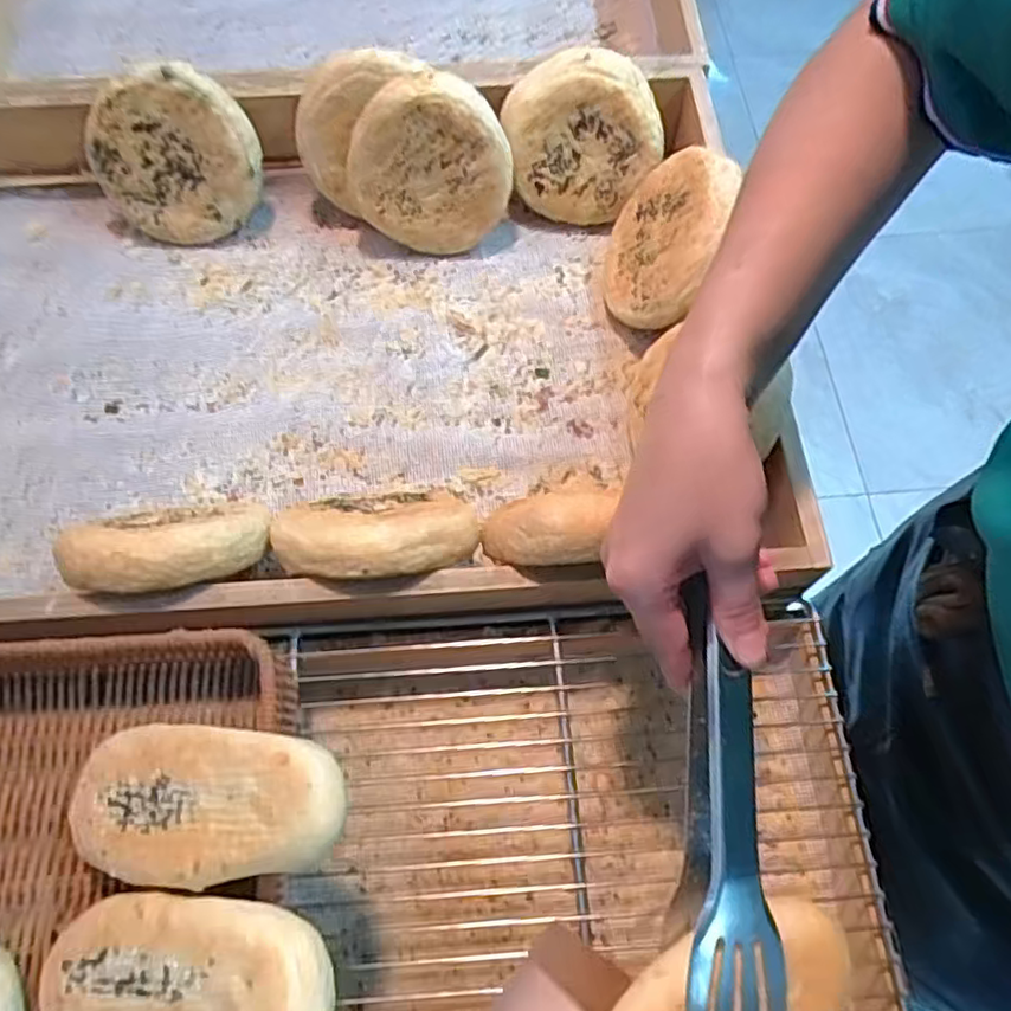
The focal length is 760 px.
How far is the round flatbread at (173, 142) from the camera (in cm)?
56.3
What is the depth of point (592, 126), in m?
0.553
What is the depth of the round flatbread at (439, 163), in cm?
55.2
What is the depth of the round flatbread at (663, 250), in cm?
52.6
